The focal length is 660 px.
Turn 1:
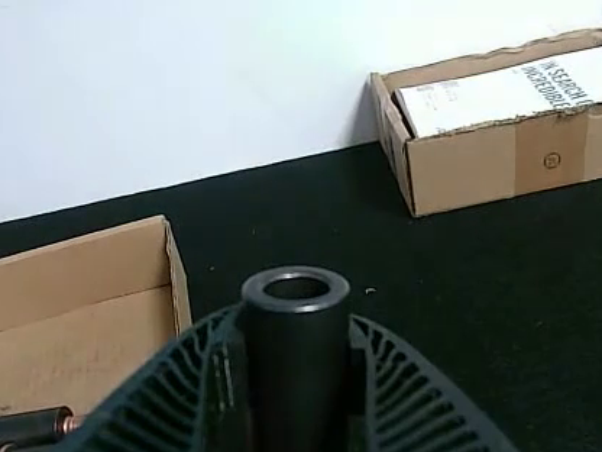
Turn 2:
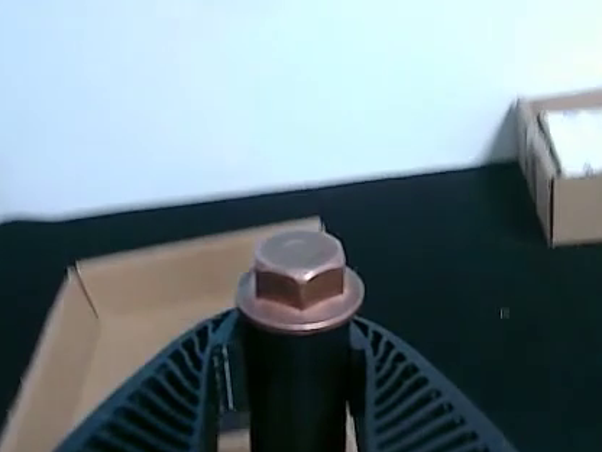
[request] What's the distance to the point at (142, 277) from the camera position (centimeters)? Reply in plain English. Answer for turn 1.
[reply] Approximately 36.9 cm.
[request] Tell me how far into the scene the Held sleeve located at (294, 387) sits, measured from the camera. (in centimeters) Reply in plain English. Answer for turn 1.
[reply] The depth is 12.1 cm.
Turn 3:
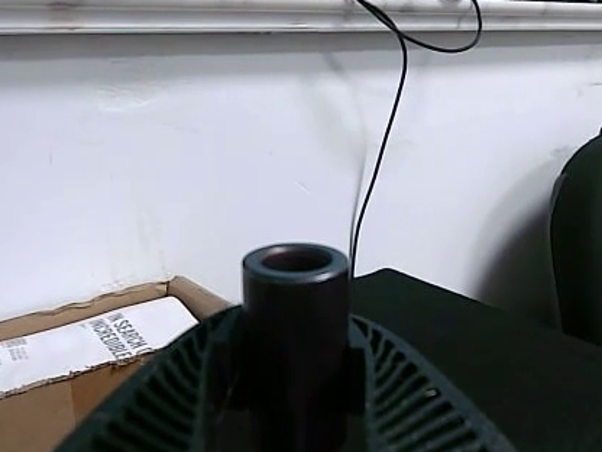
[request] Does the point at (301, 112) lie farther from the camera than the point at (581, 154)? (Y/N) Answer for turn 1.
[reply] Y
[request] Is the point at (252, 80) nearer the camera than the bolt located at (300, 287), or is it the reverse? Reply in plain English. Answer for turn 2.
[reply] Pretty sure it's the bolt located at (300, 287).
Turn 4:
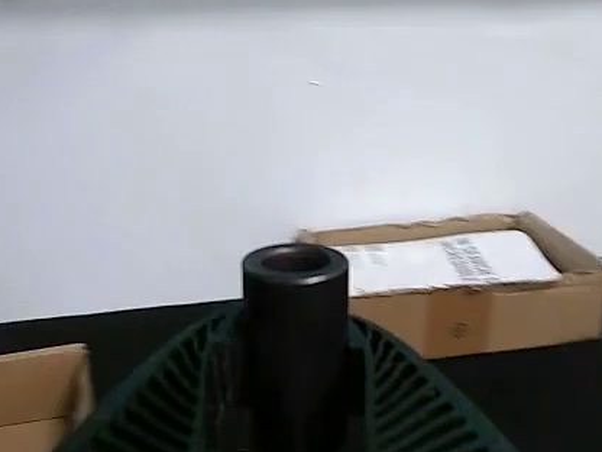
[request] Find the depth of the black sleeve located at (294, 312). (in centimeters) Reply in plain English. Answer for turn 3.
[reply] Depth: 11.5 cm.
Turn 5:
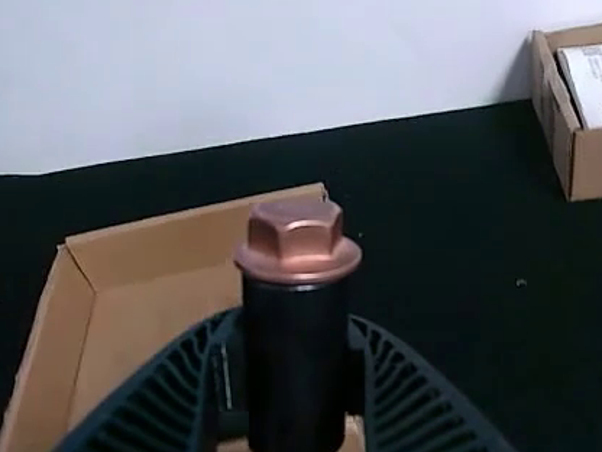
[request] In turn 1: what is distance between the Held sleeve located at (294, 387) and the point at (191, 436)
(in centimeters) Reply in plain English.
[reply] Looks like 2.8 cm.
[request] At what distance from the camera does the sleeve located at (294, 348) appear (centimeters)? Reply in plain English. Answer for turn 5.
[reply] Its depth is about 11.6 cm.
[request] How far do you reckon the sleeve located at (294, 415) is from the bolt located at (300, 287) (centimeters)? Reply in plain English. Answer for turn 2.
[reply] About 2.5 cm apart.
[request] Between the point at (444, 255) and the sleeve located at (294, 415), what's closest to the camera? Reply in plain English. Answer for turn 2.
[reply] Looks like the sleeve located at (294, 415).
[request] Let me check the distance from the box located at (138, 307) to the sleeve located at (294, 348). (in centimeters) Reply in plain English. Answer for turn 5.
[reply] The distance is about 29.2 cm.
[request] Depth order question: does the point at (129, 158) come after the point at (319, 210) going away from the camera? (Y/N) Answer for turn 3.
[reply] N
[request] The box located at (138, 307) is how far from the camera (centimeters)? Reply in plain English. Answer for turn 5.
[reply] It's 39.0 cm away.
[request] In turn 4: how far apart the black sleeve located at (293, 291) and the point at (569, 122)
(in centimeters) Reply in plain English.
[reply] I'd say 45.0 cm.
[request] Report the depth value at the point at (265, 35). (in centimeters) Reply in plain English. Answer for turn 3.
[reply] Its depth is about 55.7 cm.
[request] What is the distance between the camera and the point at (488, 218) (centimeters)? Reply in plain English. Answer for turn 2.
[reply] It's roughly 44.6 cm from the lens.
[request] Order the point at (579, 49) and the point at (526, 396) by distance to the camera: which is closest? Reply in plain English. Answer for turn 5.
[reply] The point at (526, 396) is in front.
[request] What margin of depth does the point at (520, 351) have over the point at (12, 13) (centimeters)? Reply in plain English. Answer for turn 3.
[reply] By about 10.7 cm.
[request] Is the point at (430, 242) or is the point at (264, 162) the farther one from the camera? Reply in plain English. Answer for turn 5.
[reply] The point at (264, 162) is more distant.
